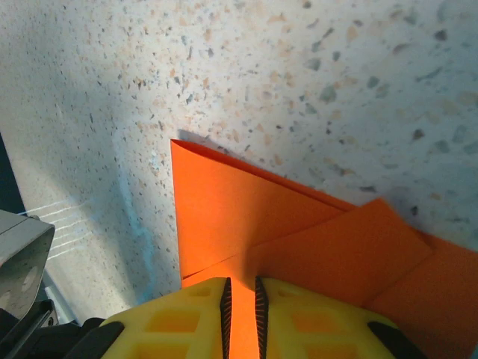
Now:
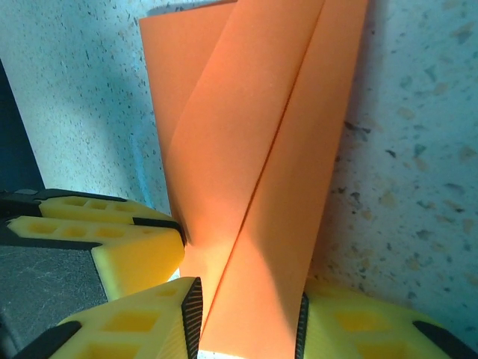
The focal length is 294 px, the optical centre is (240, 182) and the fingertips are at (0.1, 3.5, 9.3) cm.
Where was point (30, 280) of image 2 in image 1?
out of view
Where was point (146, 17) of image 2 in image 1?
[178, 138]
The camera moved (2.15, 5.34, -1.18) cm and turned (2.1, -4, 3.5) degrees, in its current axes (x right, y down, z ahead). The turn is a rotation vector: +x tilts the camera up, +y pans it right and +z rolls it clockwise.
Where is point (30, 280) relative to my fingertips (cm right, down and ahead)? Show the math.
In image 1: out of view, so can't triangulate
Depth by eye ≈ 9.3 cm
Right of the camera ≈ -6.8 cm
Down from the camera ≈ 3.2 cm
From the fingertips = (right, down, depth) − fingertips = (-6.8, 3.2, 9.3) − (0.1, 3.5, 9.3) = (-6.9, -0.3, 0.0) cm
Between the fingers? no
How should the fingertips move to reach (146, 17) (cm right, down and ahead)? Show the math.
In image 1: (178, 138)
Lens distortion: small
Corrected for the turn = (178, 138) rotated by (-2.1, 4, -3.5) degrees = (197, 153)
Shift in y = 153 − 17 = 136 px
Pixels from centre = 153 − 182 = -29 px
Depth = (focal length × move down − pixels from centre × move ahead) ÷ shift = (294 × 5.34 − (-29) × (-1.18)) ÷ 136 = (1569.96 − 34.22) ÷ 136 = 1535.74 ÷ 136 = 11.3 cm
Right of the camera = (x − centre x) × depth ÷ focal length = (146 − 240) × 11.3 ÷ 294 = -3.6 cm
Down from the camera = (y − centre y) × depth ÷ focal length = (17 − 182) × 11.3 ÷ 294 = -6.3 cm
From the fingertips = (right, down, depth) − fingertips = (-3.6, -6.3, 11.3) − (0.1, 3.5, 9.3) = (-3.7, -9.8, 2.0) cm
Between the fingers? no
